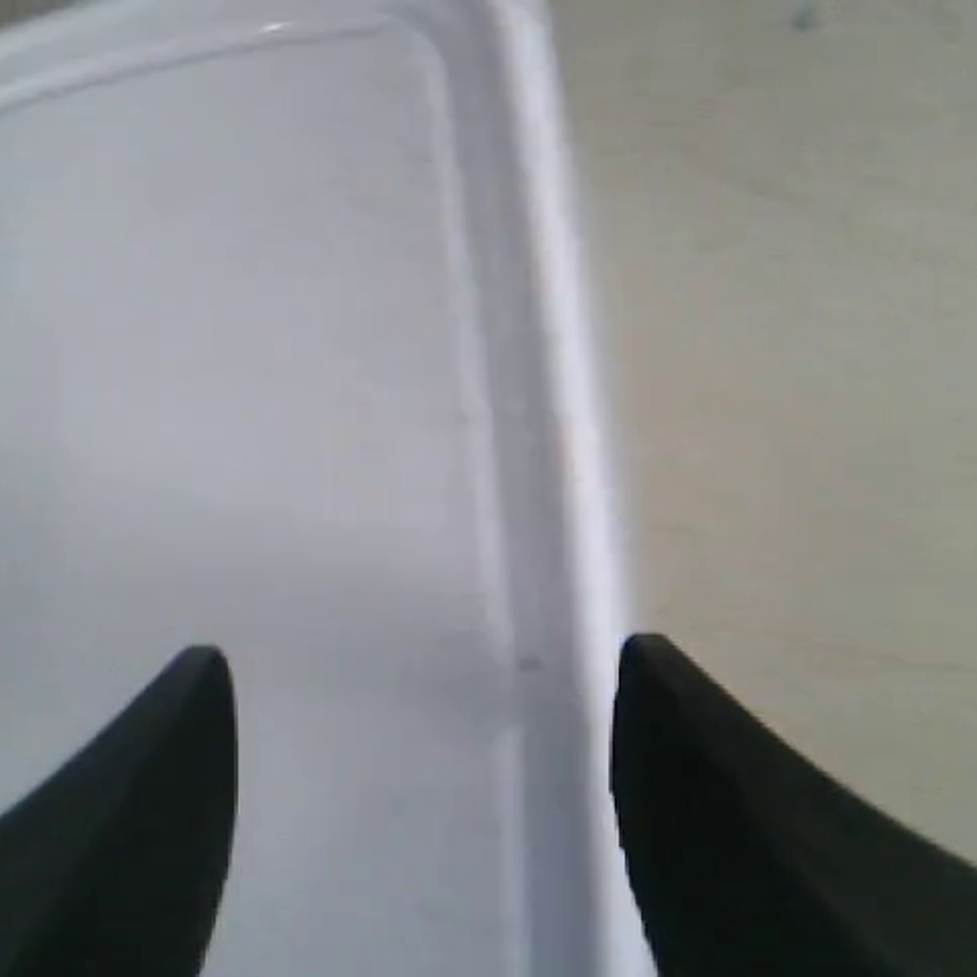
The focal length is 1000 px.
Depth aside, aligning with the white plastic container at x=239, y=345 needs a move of 41 millimetres to the left and 10 millimetres up.
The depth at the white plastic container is 244 millimetres.
